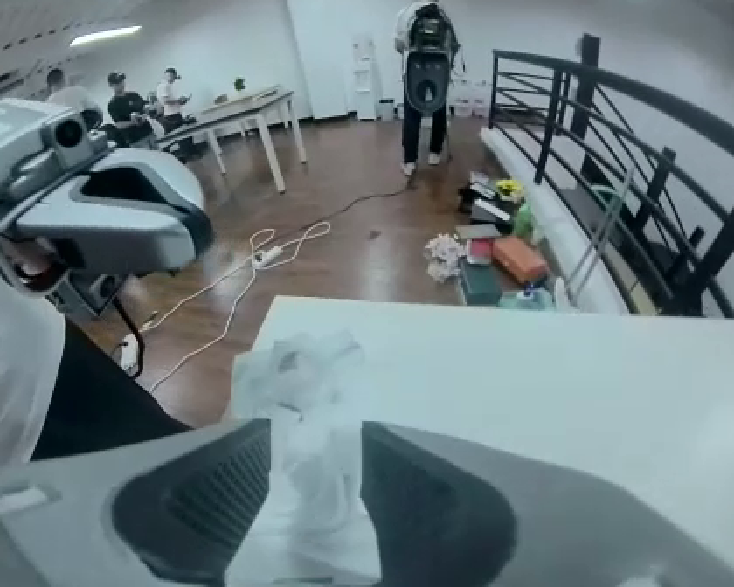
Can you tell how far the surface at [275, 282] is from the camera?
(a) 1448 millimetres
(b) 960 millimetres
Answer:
(a) 1448 millimetres
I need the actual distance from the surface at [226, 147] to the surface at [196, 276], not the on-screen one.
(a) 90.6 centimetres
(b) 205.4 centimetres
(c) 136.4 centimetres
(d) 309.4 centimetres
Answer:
(d) 309.4 centimetres
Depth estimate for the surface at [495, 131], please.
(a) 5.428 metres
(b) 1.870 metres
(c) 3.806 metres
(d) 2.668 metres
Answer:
(d) 2.668 metres
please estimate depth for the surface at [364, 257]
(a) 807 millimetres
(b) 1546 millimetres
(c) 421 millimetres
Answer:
(b) 1546 millimetres
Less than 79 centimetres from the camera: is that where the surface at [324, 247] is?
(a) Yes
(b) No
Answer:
(b) No
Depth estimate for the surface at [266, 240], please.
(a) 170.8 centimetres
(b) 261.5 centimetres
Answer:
(a) 170.8 centimetres
